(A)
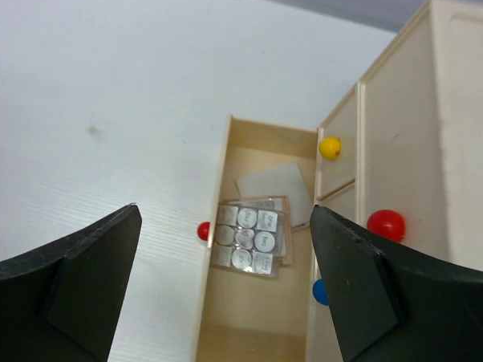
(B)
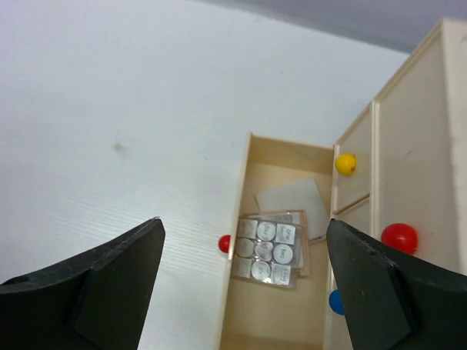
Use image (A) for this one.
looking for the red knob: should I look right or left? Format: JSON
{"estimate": "right"}
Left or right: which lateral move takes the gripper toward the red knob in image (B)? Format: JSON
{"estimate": "right"}
